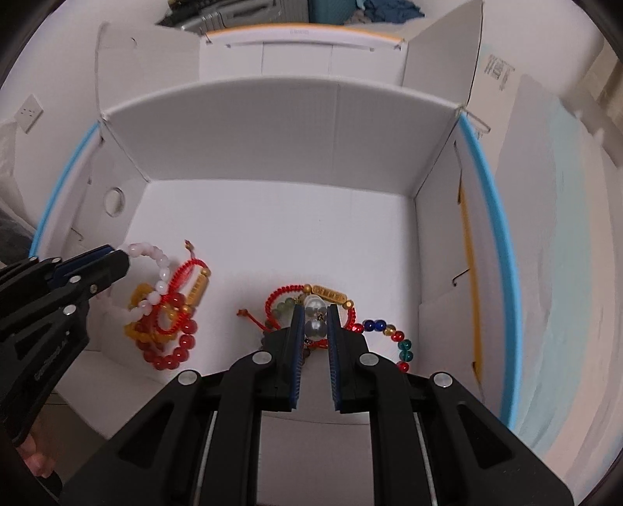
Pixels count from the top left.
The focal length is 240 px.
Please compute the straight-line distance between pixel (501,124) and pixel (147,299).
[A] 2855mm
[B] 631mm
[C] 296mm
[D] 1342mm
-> B
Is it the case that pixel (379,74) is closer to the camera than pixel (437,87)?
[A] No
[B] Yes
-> A
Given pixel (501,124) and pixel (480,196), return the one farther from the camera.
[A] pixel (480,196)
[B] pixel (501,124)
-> B
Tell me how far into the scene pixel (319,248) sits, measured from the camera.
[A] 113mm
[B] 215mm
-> B
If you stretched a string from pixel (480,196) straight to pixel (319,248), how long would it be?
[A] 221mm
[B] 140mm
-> B
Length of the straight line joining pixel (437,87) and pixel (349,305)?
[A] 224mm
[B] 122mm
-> A
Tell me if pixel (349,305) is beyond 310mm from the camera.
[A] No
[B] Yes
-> A
